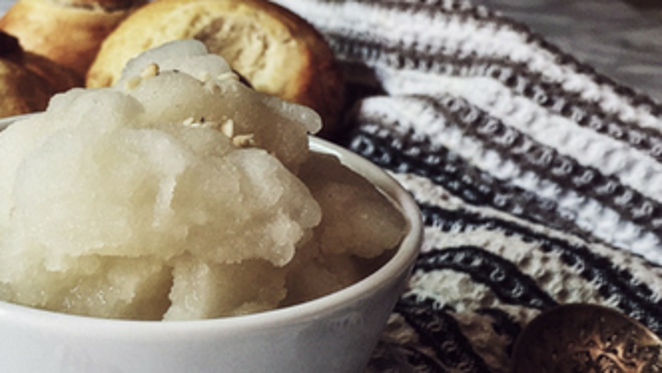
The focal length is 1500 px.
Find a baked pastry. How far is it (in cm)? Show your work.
Pixel: (238, 42)
Endpoints: (122, 22), (339, 68)
Span in the image = √((339 − 122)² + (68 − 22)²) = 222 px
Physical span ≈ 6.6 cm
Depth = focal length × physical span / span in the image = 1500 × 6.6 / 222 = 44.6 cm
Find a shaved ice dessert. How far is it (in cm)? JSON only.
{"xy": [158, 200], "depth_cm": 25.5}
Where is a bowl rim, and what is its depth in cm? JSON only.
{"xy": [158, 328], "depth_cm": 24.5}
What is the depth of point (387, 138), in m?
0.436
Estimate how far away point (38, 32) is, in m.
0.490
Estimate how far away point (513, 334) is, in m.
0.341
